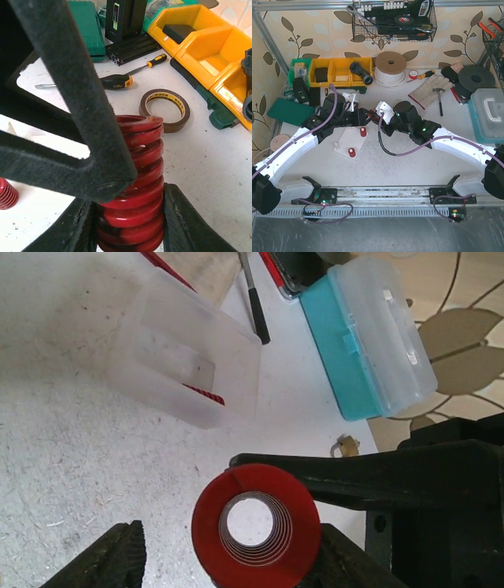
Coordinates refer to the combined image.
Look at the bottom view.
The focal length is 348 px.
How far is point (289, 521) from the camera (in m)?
0.091
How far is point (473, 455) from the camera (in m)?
0.092
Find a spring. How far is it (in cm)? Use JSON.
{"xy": [256, 530], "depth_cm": 41.2}
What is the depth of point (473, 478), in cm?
9.1
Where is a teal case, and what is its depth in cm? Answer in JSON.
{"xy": [371, 337], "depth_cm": 55.0}
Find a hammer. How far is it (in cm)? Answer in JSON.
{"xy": [246, 275], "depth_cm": 49.7}
